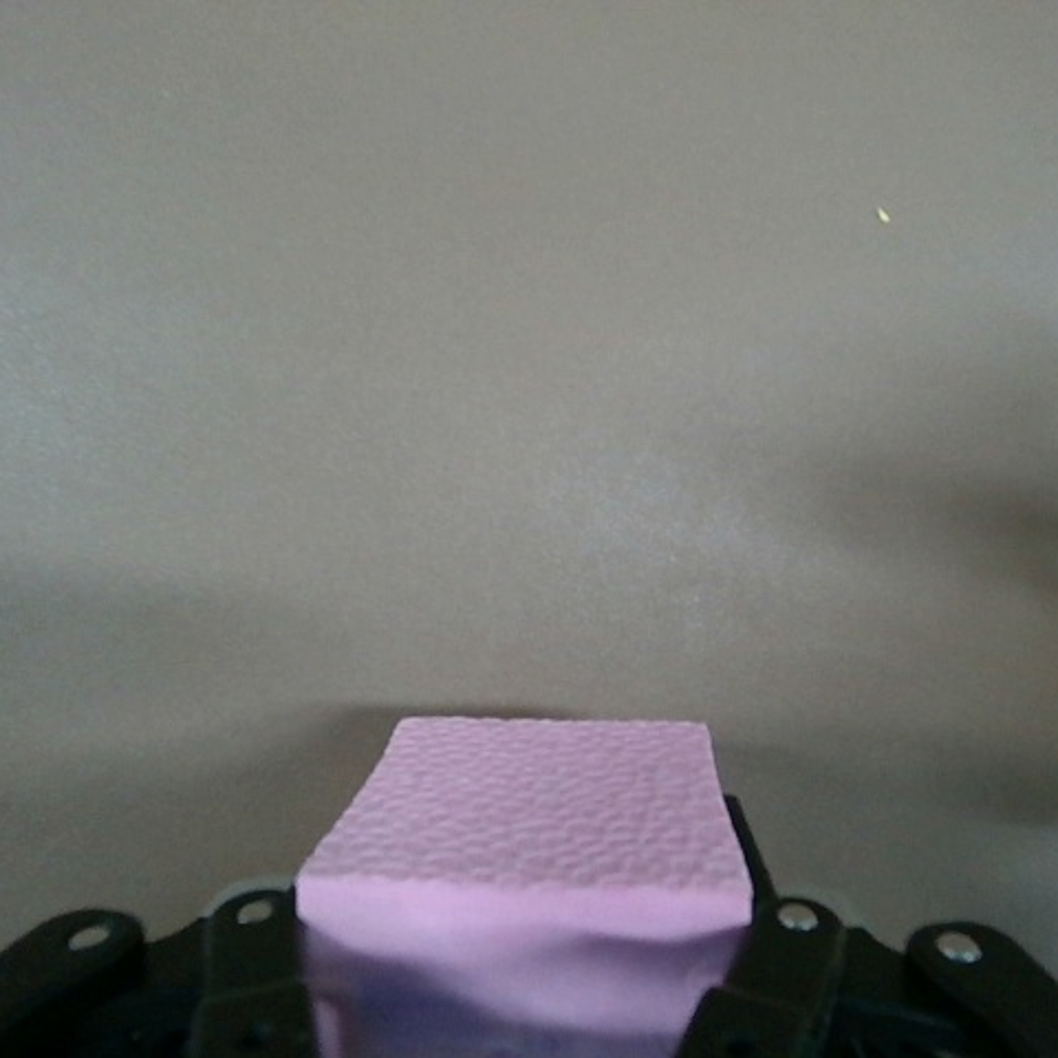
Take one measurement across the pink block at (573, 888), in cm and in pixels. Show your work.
Physical size ≈ 5.9 cm
Edge pixels: (298, 888), (750, 888)
Size in the image = 750 - 298 = 452 px
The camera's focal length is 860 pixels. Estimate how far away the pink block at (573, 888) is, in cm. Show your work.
Depth = focal length × physical size / size in the image = 860 × 5.9 / 452 = 11.2 cm
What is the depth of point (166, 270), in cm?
18.7
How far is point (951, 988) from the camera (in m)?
0.098
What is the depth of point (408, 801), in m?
0.132
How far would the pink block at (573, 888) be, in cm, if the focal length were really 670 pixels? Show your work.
Depth = focal length × physical size / size in the image = 670 × 5.9 / 452 = 8.7 cm
